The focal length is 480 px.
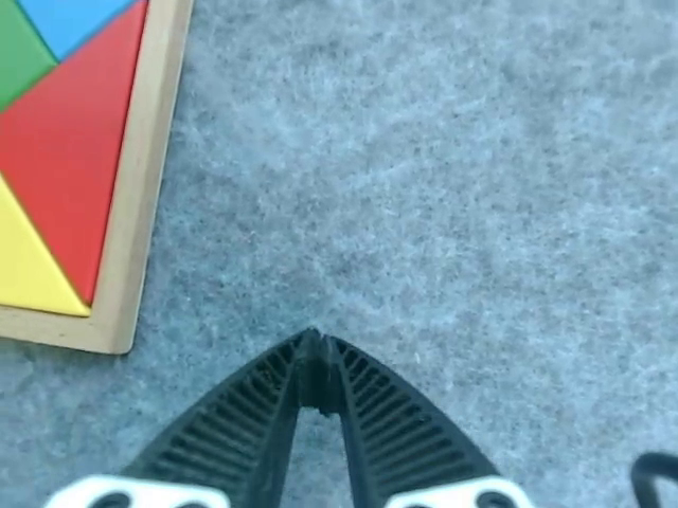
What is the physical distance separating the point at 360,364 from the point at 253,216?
0.058 metres

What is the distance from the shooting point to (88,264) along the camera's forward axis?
0.139m

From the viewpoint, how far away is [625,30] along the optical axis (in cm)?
14.0

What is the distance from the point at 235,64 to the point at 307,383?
0.335 feet

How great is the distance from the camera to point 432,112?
14.2cm

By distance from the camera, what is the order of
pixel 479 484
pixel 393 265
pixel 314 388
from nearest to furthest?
pixel 479 484
pixel 314 388
pixel 393 265

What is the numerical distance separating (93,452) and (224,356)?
4.8cm

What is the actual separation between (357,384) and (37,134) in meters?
0.123

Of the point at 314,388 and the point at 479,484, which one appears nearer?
the point at 479,484

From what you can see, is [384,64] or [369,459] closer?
[369,459]

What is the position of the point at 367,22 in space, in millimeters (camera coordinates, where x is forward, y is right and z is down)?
(148, 5, -71)

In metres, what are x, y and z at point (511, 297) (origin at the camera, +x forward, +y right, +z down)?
(0.134, 0.045, 0.012)

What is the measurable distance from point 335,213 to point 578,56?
85 mm

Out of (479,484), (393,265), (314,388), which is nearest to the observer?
(479,484)

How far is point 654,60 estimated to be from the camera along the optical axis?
13.8cm

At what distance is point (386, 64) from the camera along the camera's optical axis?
145mm

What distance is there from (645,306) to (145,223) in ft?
0.472

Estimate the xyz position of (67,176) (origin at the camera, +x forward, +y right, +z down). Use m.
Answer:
(0.143, -0.085, -0.023)

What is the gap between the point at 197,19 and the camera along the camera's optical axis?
0.514ft

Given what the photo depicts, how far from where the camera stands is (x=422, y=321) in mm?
135

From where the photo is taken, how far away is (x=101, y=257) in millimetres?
140

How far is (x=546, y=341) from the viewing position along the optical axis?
13.2 centimetres
